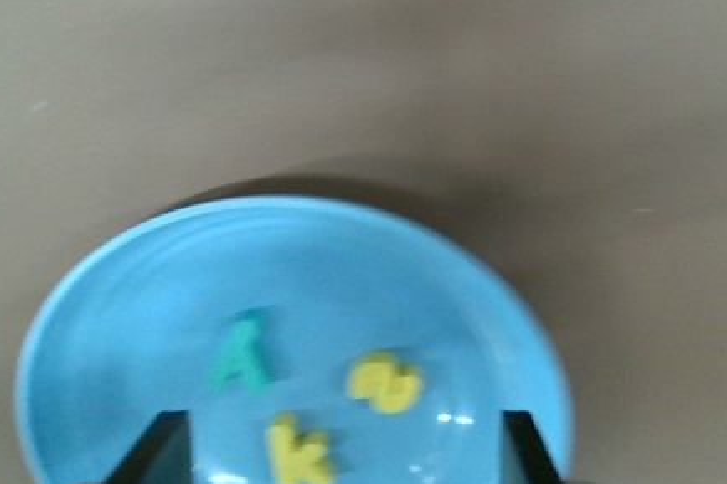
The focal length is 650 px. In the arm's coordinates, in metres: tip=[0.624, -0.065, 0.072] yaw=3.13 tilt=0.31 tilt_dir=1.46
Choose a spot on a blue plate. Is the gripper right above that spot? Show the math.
Blue plate: at (332, 282)
Where the gripper would land: (363, 287)
Gap right in the image ≈ -0.011 m
Gap up in the image ≈ 0.002 m
Image right, in the arm's axes = (cos(yaw), sin(yaw)) = (cos(3.13), sin(3.13)) = (-1.000, 0.012)
Image up, in the arm's axes = (-sin(yaw), cos(yaw)) = (-0.012, -1.000)
Move = gap right * image right + gap up * image up = -0.011 * (-1.000, 0.012) + 0.002 * (-0.012, -1.000) = (0.011, -0.002) m
Goal = tip + move = (0.624, -0.065) + (0.011, -0.002) = (0.635, -0.067) m
Length of the move = sqrt(0.011^2 + (-0.002)^2) = 0.011 m
Lined up (within 0.02 m)? 0.011 < 0.02, so yes
